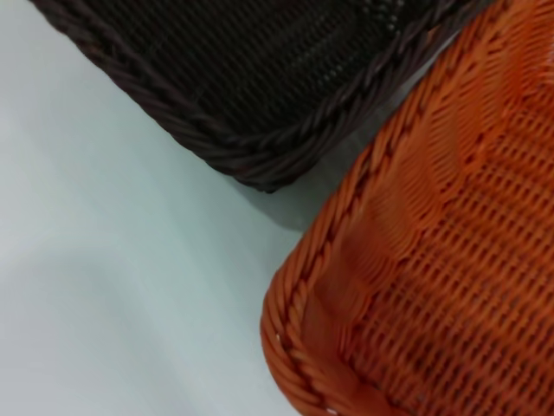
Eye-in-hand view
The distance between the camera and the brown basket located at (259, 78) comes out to 12.4 inches.
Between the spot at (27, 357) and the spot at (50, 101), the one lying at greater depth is the spot at (50, 101).
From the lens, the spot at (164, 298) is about 10.8 inches away.
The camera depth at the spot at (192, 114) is 8.1 inches.
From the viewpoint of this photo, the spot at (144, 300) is 10.8 inches away.
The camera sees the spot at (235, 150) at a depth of 8.0 inches.
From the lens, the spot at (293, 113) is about 12.0 inches away.
